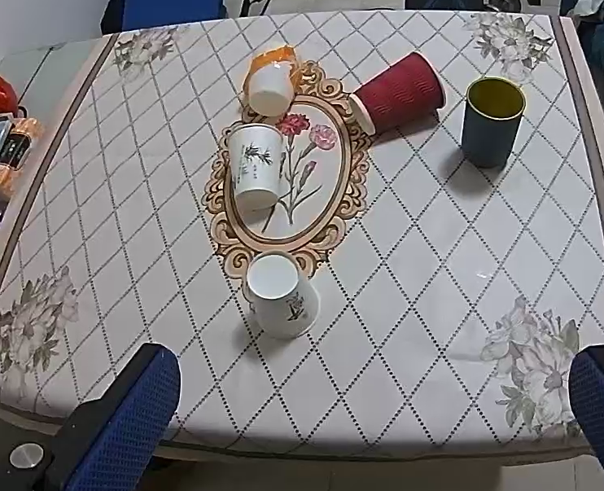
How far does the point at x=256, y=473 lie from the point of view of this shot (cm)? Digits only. 120.2
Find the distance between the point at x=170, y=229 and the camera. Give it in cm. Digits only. 66.6
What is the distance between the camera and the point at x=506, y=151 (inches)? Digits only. 23.5
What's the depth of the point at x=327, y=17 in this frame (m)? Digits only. 0.842
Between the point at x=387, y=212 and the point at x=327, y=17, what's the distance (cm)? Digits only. 43.2
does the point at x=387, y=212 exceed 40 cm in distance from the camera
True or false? true
